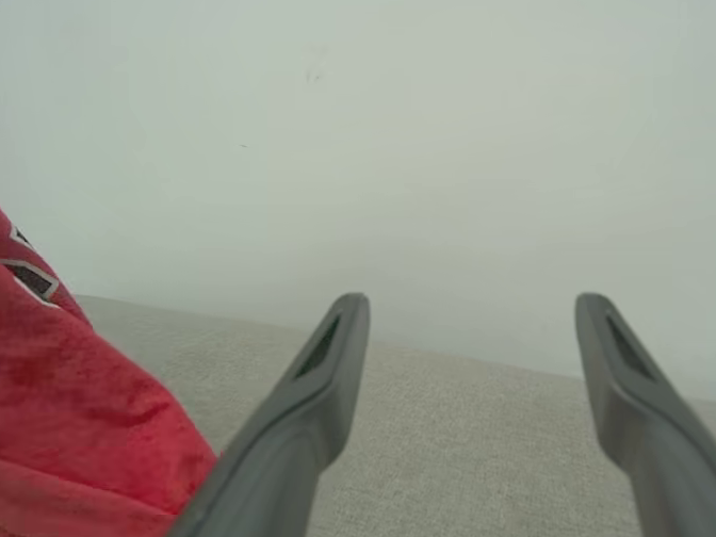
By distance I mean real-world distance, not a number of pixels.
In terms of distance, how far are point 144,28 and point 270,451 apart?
0.782 meters

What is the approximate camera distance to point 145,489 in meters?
0.262

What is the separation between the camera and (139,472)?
0.872ft

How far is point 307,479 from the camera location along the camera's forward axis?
0.081 metres

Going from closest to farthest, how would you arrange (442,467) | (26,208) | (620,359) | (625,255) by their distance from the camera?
(620,359) < (442,467) < (625,255) < (26,208)

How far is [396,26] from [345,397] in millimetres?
587

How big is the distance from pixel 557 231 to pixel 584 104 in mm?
145

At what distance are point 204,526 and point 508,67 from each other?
581mm

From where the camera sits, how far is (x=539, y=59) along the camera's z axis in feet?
1.773

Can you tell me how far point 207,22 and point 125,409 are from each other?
0.564 metres

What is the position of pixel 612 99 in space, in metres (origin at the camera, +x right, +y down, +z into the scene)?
(0.269, -0.183, 0.519)

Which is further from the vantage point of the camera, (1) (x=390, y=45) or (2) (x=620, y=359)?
(1) (x=390, y=45)

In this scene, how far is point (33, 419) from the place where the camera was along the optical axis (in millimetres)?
261

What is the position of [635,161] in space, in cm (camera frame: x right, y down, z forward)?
(30.1, -11.9, 52.6)

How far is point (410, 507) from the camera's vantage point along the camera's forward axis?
0.988ft

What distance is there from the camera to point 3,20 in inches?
32.60

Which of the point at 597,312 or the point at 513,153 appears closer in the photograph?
the point at 597,312

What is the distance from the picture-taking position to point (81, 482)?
0.258 metres

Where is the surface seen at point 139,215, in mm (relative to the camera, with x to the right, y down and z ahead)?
(-313, -77, 834)

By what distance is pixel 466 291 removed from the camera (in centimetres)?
65.3

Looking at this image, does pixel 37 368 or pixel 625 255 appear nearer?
pixel 37 368

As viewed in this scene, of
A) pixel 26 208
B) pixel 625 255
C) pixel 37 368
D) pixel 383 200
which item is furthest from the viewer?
pixel 26 208

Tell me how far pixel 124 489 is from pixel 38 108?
2.498ft
